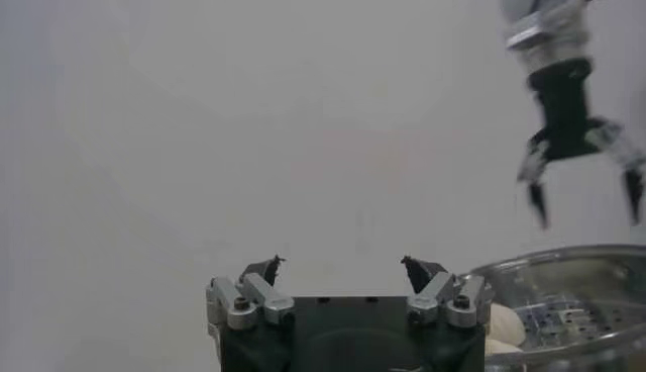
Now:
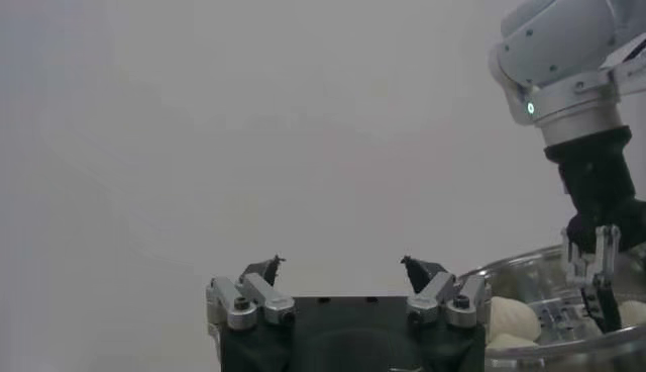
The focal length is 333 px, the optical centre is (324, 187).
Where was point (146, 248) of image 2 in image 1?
[131, 246]
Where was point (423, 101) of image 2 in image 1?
[415, 104]
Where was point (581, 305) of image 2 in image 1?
[565, 311]
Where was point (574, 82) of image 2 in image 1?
moved
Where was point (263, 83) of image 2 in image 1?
[255, 81]
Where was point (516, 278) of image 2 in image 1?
[502, 283]
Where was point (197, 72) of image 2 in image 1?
[187, 68]
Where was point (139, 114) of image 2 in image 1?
[127, 110]
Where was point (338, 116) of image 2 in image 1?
[330, 117]
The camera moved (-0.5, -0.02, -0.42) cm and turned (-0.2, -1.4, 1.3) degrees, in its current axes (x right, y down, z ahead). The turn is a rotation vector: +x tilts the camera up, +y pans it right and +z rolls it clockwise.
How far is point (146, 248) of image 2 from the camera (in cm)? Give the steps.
Match in image 1: (131, 246)
Lens distortion: small
Corrected for the turn = (131, 246) rotated by (0.2, 1.4, -1.3) degrees = (143, 248)
Shift in x = 143 - 146 = -3 px, too small to triangulate
Estimated depth: about 64.0 cm
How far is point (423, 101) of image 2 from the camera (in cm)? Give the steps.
Match in image 1: (415, 104)
Lens distortion: small
Corrected for the turn = (415, 104) rotated by (0.2, 1.4, -1.3) degrees = (422, 100)
Shift in x = 422 - 423 = -1 px, too small to triangulate
Estimated depth: about 72.8 cm
